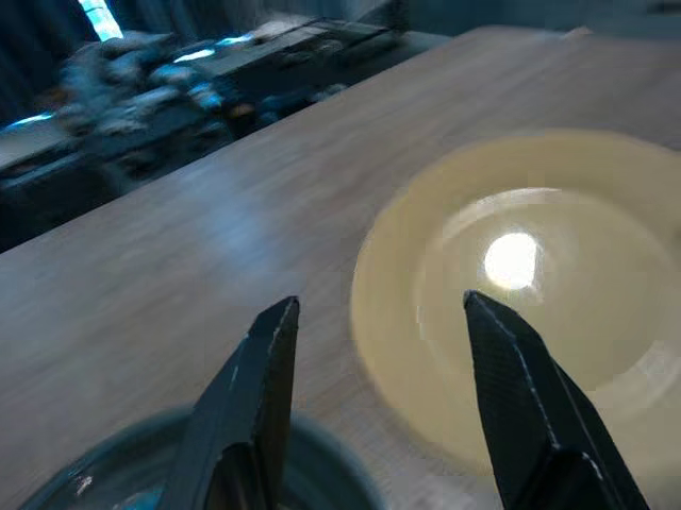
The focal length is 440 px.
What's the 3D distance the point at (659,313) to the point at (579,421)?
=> The direct distance between the point at (659,313) and the point at (579,421) works out to 167 millimeters.
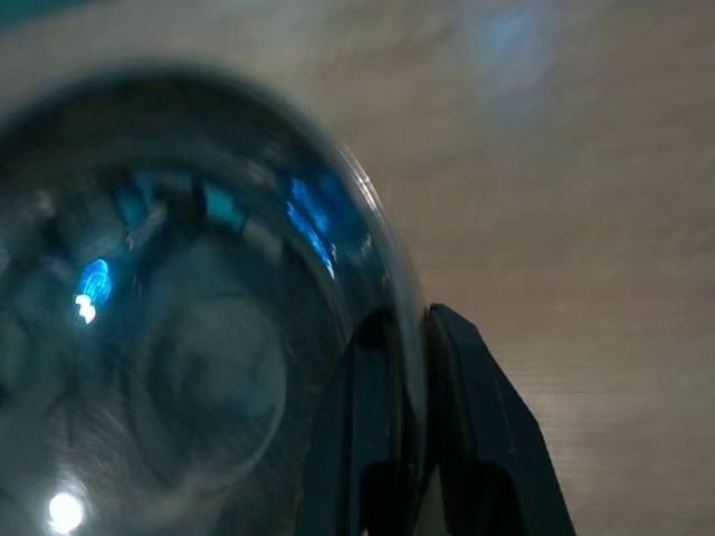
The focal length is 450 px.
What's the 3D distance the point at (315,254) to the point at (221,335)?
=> The direct distance between the point at (315,254) and the point at (221,335) works out to 37 millimeters.
